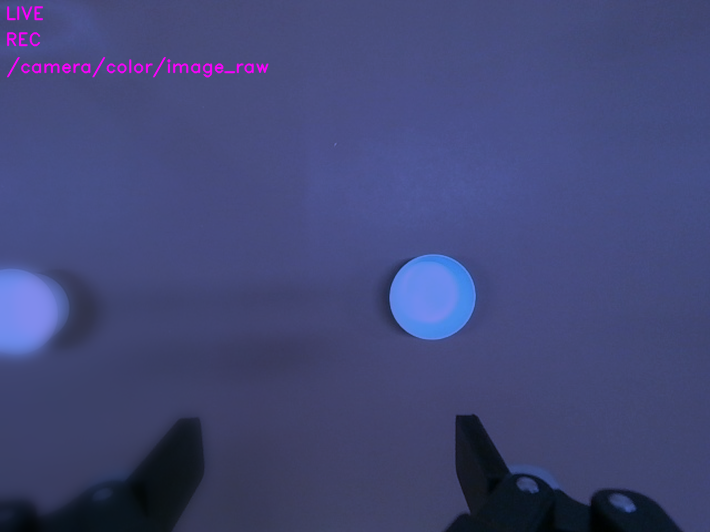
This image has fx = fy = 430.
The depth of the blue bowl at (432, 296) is 63.6cm.
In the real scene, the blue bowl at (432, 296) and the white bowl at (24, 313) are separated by 58.4cm, point to point.
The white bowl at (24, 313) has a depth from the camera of 60.3cm.
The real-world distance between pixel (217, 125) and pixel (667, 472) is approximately 87.0cm.
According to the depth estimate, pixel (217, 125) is 61.7cm from the camera.
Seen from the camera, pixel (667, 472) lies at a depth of 67.1cm.
